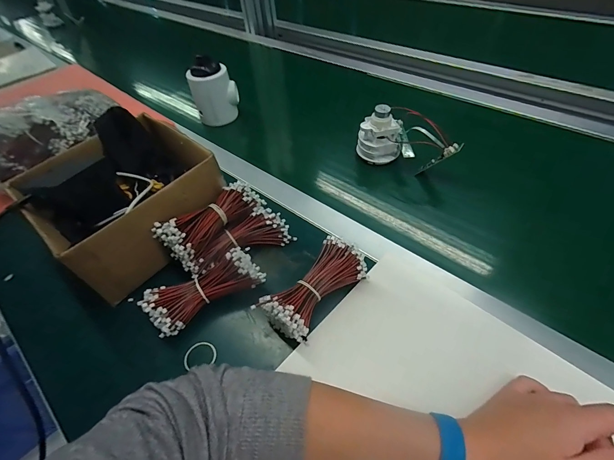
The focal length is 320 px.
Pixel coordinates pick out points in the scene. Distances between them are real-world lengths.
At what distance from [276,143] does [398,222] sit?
0.94 meters

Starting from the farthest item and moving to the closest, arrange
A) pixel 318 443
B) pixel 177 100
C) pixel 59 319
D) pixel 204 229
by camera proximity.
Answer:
pixel 177 100 → pixel 59 319 → pixel 204 229 → pixel 318 443

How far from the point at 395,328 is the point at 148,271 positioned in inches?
12.27

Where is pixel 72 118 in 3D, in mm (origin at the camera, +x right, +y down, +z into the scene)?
(-393, -186, 531)

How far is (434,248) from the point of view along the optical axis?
41.9 centimetres

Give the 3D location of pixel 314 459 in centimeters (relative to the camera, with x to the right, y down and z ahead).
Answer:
(0.7, 18.9, 26.1)

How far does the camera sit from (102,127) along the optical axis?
455 mm

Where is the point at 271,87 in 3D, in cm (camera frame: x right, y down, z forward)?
(-12.5, -50.8, 112.7)

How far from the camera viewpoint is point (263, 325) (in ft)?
1.18

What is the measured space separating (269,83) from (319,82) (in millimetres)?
239

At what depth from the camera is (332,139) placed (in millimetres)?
1444

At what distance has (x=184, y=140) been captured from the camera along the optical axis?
43.1cm

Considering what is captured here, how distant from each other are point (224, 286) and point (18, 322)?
286 mm

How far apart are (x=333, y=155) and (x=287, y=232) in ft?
3.73

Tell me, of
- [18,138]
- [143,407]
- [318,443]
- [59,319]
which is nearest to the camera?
[143,407]

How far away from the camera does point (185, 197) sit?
38.9 centimetres

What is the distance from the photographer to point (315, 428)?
26.9 cm

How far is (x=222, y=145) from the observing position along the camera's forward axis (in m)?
0.68

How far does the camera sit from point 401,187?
0.54 metres

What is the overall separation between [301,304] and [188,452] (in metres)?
0.15

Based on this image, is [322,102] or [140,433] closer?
[140,433]

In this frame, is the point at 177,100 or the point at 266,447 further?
the point at 177,100

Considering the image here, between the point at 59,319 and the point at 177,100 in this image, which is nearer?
the point at 59,319
